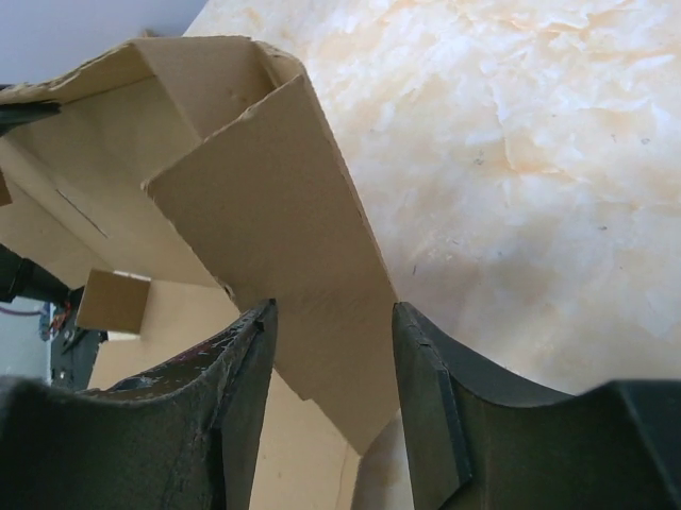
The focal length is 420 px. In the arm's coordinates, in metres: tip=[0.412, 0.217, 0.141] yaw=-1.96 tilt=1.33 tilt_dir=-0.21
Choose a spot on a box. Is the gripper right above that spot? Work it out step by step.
Box: at (187, 170)
Spot straight below the gripper: (453, 362)
Gap right in the image ≈ -0.011 m
Gap up in the image ≈ 0.032 m
Image right, in the arm's axes = (cos(yaw), sin(yaw)) = (cos(-1.96), sin(-1.96)) = (-0.379, -0.925)
Image up, in the arm's axes = (-sin(yaw), cos(yaw)) = (0.925, -0.379)
Move = gap right × image right + gap up × image up = -0.011 × (-0.379, -0.925) + 0.032 × (0.925, -0.379) = (0.034, -0.002) m
Target = tip + move = (0.412, 0.217) + (0.034, -0.002) = (0.446, 0.215) m
Length of the move = √(0.034² + (-0.002)²) = 0.034 m
Lined up (within 0.02 m)? 0.034 ≥ 0.02, so no
